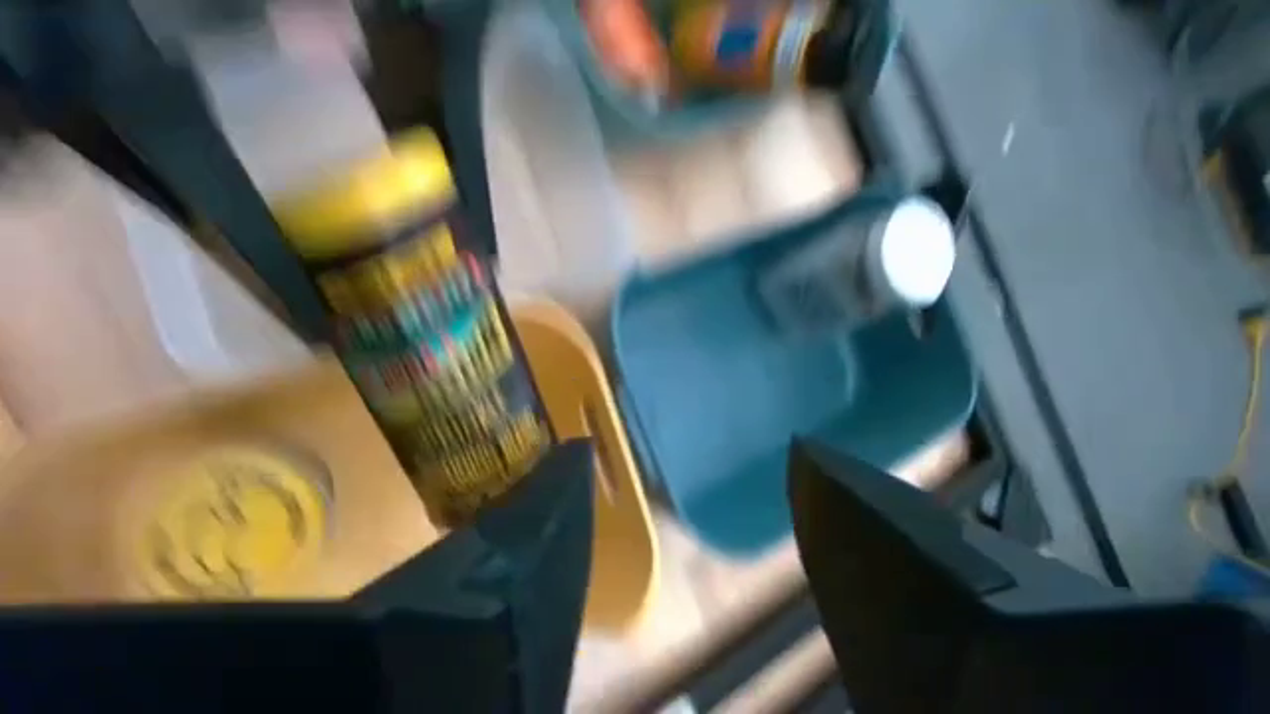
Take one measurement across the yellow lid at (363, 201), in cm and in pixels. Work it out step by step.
Physical size ≈ 4.3 cm
Edge pixels: (289, 240), (446, 159)
Size in the image = √((446 - 289)² + (240 - 159)²) = 177 px
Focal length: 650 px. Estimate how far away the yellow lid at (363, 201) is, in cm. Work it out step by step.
Depth = focal length · physical size / size in the image = 650 · 4.3 / 177 = 15.8 cm
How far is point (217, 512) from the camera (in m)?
0.185
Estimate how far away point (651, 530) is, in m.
0.274
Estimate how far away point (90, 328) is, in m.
0.269
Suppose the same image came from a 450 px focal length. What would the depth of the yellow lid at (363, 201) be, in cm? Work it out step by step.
Depth = focal length · physical size / size in the image = 450 · 4.3 / 177 = 10.9 cm
